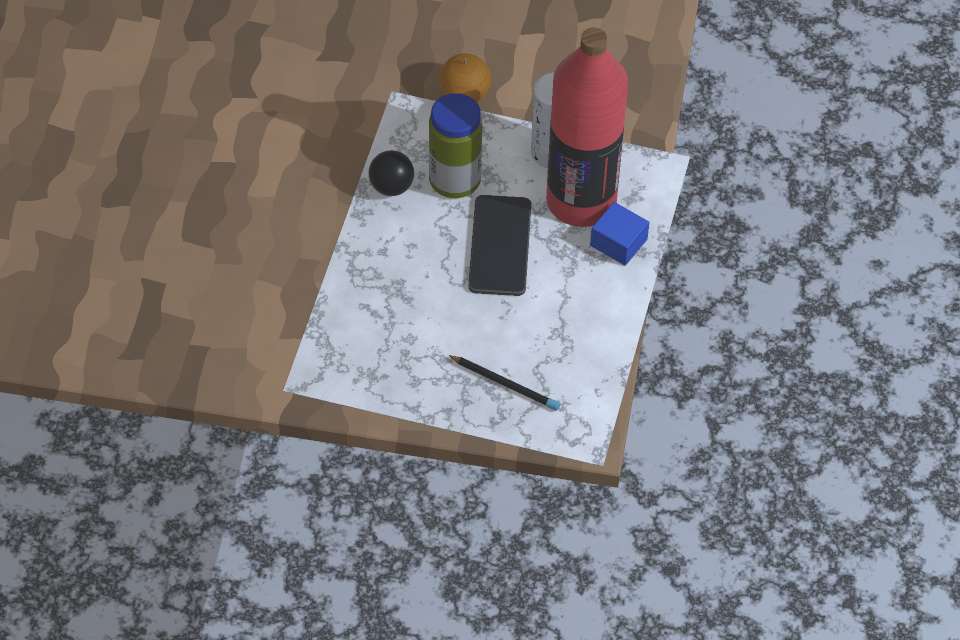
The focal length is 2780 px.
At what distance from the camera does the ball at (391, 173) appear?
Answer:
Approximately 3.40 m
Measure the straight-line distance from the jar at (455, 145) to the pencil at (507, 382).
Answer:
Approximately 0.30 m
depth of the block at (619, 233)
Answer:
Approximately 3.37 m
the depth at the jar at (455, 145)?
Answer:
Approximately 3.35 m
